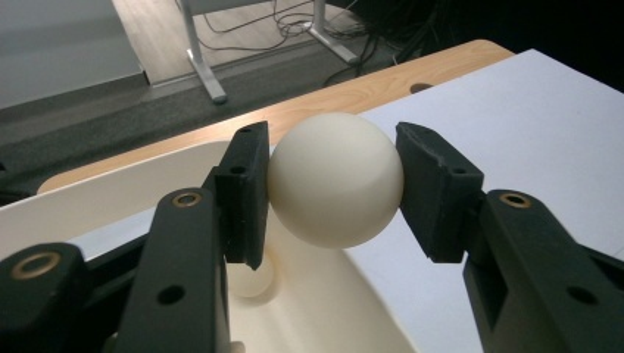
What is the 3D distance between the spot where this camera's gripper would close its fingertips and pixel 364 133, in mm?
17

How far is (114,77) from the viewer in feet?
5.343

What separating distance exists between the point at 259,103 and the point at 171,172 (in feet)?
4.788

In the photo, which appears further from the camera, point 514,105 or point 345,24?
point 345,24

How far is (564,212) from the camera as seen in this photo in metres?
0.346

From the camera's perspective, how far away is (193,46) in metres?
1.690

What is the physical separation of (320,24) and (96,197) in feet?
6.840

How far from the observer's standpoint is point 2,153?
1323 mm

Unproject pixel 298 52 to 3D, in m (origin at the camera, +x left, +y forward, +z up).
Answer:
(0.083, 1.950, 0.762)

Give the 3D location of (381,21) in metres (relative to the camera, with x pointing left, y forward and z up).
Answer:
(-0.423, 1.912, 0.936)

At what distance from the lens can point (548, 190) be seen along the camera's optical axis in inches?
14.42

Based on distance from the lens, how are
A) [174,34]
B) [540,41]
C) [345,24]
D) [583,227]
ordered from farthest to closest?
[345,24]
[174,34]
[540,41]
[583,227]

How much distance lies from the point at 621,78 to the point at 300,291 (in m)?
1.354

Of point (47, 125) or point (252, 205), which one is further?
point (47, 125)

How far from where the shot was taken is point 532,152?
40.9 cm

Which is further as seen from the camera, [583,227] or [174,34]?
[174,34]

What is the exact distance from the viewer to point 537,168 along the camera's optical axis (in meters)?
0.389

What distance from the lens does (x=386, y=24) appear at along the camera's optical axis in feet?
6.212

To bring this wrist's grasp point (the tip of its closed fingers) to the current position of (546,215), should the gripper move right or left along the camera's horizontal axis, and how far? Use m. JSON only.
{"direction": "right", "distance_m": 0.048}

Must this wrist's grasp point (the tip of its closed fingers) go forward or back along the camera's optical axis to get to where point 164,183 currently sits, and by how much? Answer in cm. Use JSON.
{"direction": "forward", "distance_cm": 8.4}

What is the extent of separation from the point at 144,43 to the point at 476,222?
7.640 ft

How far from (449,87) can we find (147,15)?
242.5 centimetres

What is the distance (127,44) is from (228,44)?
0.594 metres

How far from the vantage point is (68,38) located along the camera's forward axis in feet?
4.712

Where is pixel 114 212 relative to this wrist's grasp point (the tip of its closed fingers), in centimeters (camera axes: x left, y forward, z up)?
(12.1, 7.9, -2.6)

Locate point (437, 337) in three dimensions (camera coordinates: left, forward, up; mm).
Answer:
(-102, 257, -130)

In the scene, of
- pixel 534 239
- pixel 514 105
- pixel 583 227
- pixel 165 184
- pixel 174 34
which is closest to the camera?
pixel 534 239
